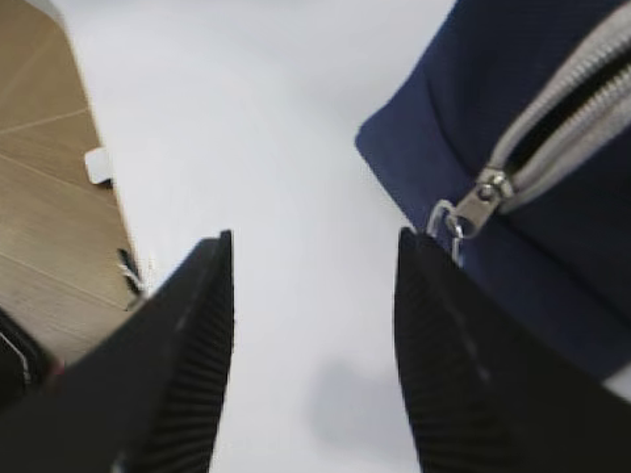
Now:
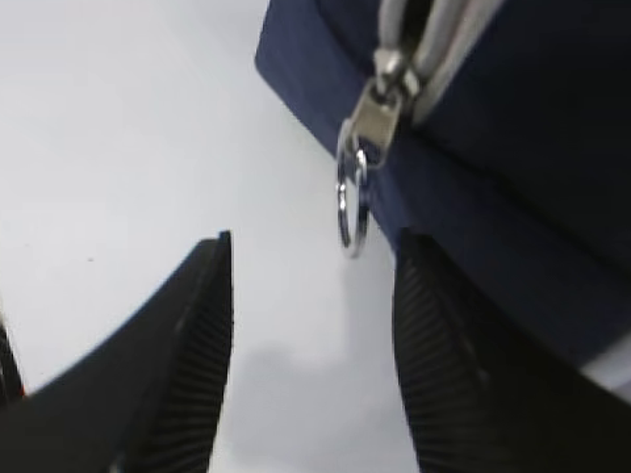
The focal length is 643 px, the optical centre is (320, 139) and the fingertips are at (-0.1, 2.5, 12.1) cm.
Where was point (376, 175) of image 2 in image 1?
[466, 242]
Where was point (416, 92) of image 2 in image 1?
[509, 196]
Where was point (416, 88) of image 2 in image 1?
[510, 194]
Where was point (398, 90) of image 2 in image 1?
[498, 193]
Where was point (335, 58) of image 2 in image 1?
[447, 163]
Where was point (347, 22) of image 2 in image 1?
[464, 143]
